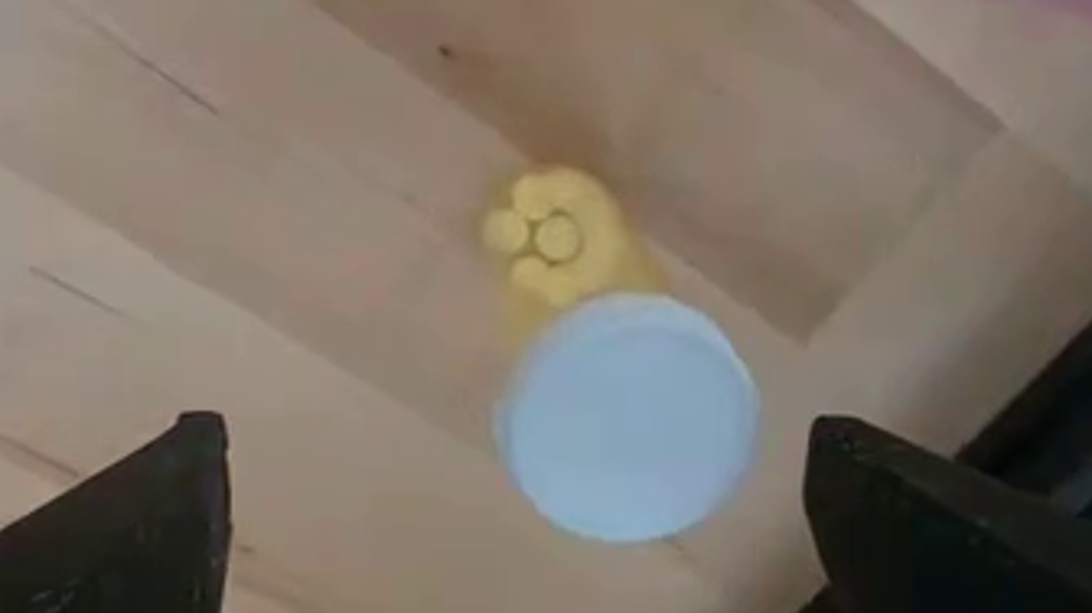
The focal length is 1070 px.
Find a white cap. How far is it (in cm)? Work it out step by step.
Pixel: (627, 412)
Edge pixels: (539, 510), (719, 330)
Apparent span = sqrt((719 - 539)^2 + (510 - 330)^2) = 255 px
Physical span ≈ 2.5 cm
Depth = focal length * physical span / apparent span = 1070 * 2.5 / 255 = 10.5 cm
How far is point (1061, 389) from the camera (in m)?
0.174
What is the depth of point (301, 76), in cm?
15.4
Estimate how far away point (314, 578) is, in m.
0.190
